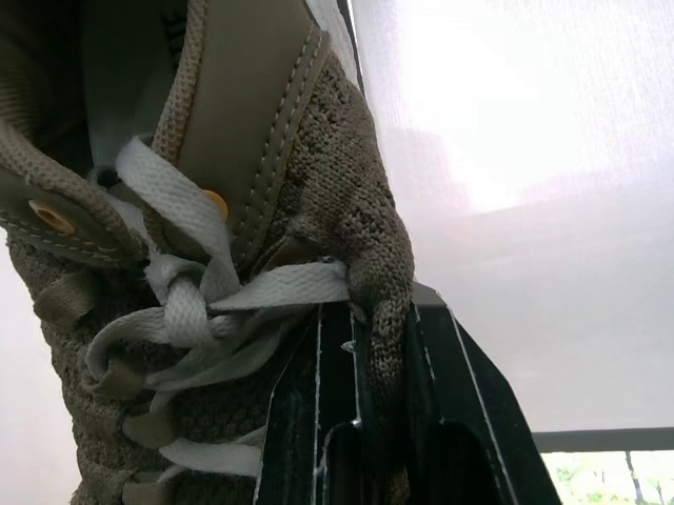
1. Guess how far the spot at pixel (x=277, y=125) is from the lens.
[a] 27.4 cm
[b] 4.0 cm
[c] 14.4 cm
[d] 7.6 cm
d
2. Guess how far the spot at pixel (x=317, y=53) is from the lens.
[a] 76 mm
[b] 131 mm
a
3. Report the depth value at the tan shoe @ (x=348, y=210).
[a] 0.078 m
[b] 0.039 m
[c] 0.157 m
a
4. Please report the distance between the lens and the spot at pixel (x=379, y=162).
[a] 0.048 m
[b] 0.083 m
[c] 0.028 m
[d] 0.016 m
b
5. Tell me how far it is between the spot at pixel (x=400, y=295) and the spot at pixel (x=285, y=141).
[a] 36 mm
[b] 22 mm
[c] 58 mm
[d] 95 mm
a
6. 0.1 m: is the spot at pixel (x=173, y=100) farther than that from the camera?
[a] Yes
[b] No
b
